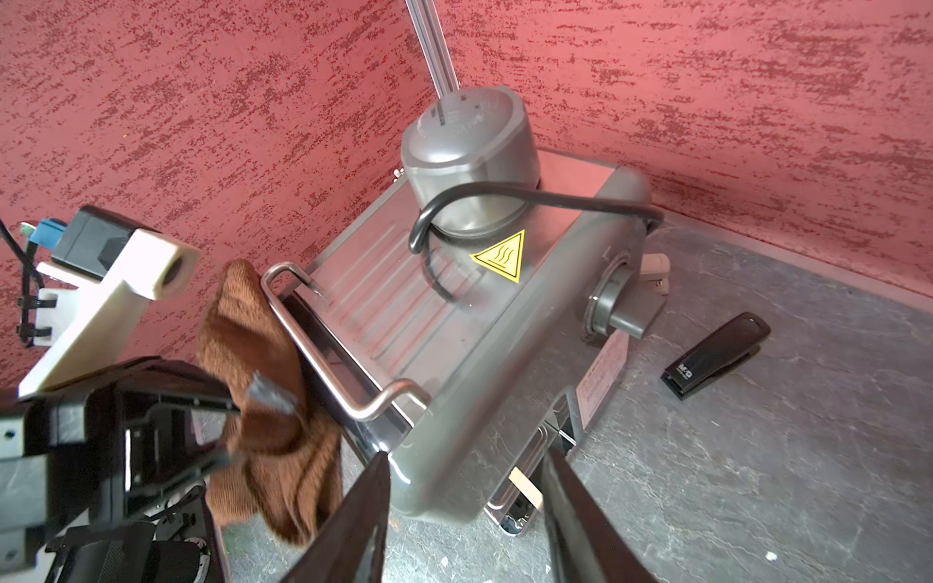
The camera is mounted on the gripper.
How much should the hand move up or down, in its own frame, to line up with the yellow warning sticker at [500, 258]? 23 millimetres up.
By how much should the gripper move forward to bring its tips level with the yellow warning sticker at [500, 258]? 99 millimetres.
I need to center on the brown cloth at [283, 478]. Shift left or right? Left.
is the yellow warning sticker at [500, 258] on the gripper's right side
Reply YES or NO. YES.
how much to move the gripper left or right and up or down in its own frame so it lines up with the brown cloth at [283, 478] 104 millimetres left; 90 millimetres down.
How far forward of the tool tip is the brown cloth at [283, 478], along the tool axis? 60 millimetres.
